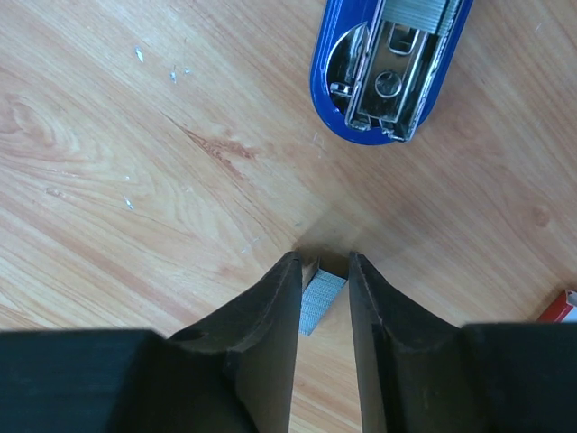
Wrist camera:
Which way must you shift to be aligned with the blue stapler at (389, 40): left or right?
right
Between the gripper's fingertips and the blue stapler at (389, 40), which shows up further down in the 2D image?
the gripper's fingertips
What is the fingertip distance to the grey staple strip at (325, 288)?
12 mm
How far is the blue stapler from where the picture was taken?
82 mm
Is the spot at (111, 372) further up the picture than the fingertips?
no
